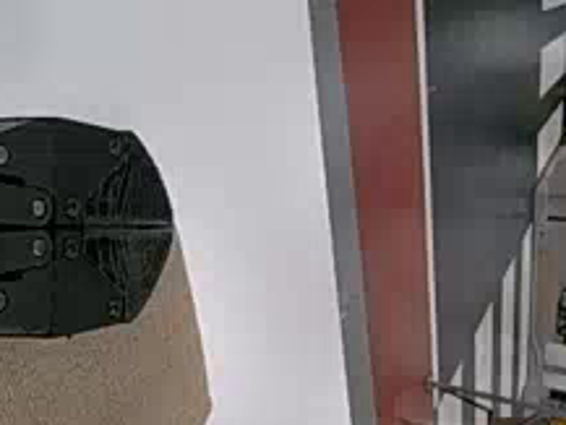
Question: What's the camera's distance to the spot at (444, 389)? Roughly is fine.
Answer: 12 feet

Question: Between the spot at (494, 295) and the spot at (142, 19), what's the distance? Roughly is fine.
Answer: 17 feet

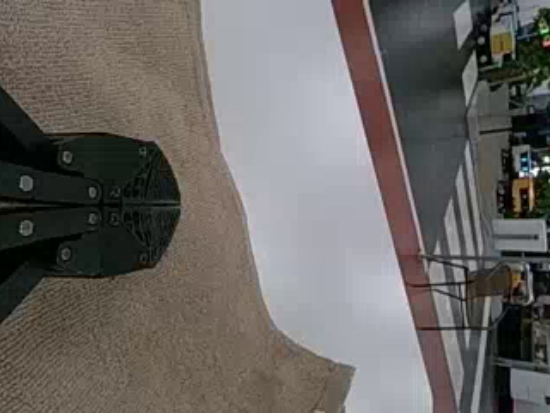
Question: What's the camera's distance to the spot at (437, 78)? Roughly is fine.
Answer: 14 feet

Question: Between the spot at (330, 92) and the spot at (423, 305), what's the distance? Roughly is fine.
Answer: 11 feet

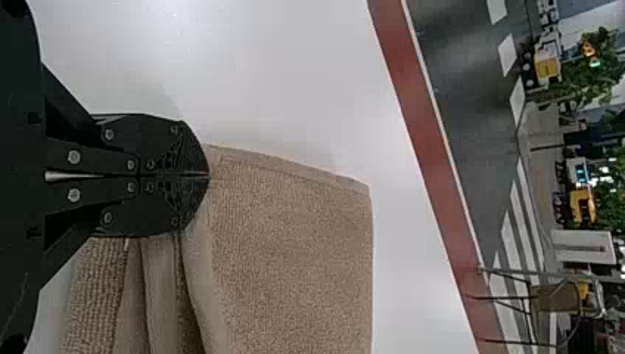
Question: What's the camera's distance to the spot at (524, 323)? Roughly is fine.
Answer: 13 feet

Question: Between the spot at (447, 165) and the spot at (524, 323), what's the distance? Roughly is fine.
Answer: 9 feet

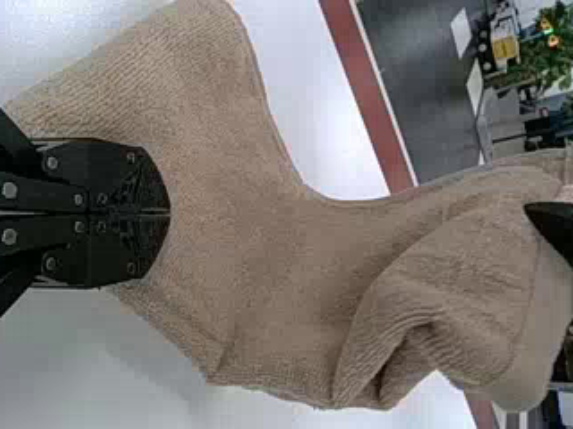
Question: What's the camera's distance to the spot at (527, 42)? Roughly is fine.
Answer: 25 feet

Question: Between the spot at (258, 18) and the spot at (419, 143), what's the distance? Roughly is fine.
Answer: 11 feet

